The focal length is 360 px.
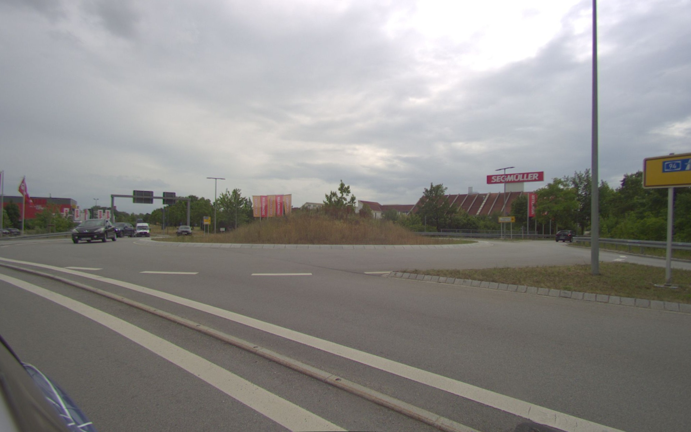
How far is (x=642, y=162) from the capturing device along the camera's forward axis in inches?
307

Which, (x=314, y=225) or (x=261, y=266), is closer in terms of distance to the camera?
(x=261, y=266)

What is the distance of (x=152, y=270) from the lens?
1005 cm

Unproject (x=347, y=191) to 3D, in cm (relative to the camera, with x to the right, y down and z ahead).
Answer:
(126, -392, 6195)

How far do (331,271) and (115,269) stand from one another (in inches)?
240

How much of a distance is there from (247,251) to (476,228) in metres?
51.7

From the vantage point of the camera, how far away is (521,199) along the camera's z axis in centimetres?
7683

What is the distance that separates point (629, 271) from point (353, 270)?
7.98 m

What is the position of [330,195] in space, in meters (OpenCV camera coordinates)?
(-1.72, -3.16, 61.46)

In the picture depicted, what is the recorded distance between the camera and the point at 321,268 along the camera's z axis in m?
10.6

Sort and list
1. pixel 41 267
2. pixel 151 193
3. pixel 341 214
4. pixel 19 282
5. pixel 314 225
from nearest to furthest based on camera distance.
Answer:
pixel 19 282 < pixel 41 267 < pixel 314 225 < pixel 341 214 < pixel 151 193

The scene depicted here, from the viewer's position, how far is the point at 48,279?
8.18m

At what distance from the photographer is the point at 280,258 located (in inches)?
509

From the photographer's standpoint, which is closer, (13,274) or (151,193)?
(13,274)

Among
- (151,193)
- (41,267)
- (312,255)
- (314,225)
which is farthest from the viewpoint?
(151,193)

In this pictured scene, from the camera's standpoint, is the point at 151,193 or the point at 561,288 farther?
the point at 151,193

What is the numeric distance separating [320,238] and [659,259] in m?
16.8

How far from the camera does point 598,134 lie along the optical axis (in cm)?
907

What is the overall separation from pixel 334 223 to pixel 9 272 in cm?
1684

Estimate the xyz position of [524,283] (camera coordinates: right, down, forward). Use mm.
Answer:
(3819, 1386, 7434)

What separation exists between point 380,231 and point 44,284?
19459mm

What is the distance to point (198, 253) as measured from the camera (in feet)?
47.7

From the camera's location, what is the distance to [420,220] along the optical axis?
55.2 m
